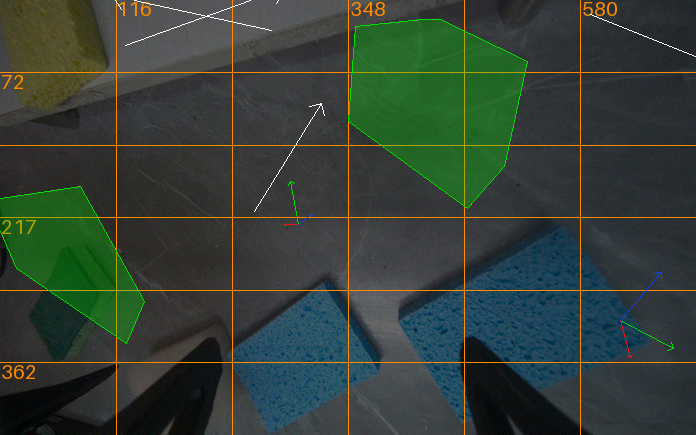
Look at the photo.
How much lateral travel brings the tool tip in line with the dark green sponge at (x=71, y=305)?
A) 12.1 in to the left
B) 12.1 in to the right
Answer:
A) 12.1 in to the left
